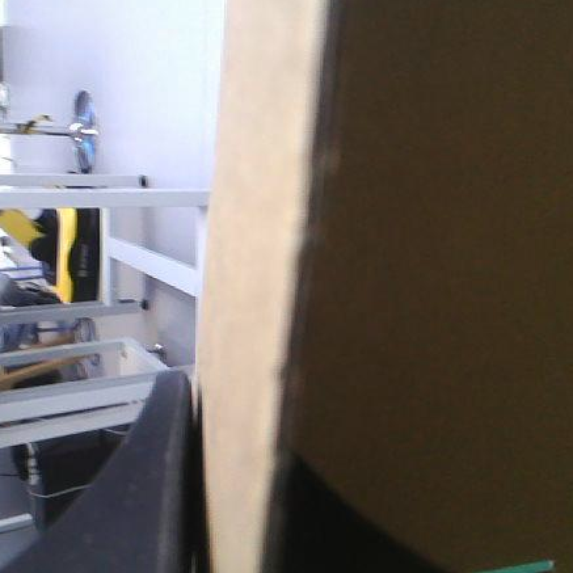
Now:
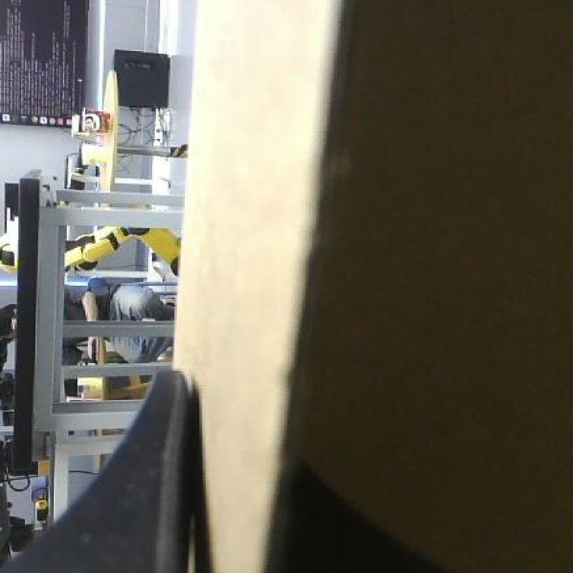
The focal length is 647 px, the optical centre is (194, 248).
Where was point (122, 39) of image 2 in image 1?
out of view
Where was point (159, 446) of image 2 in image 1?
on the gripper
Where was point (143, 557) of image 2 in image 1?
on the gripper
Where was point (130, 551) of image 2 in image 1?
on the gripper
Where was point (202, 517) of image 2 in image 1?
on the gripper
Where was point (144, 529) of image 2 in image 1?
on the gripper
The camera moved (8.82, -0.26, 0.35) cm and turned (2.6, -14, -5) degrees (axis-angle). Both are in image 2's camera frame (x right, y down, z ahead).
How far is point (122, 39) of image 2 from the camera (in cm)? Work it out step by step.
Match in image 1: out of view, so can't triangulate
Depth ~ 415.6 cm
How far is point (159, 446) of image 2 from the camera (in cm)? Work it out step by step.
Match in image 1: it moves with the camera, so can't triangulate
Depth ~ 8.8 cm
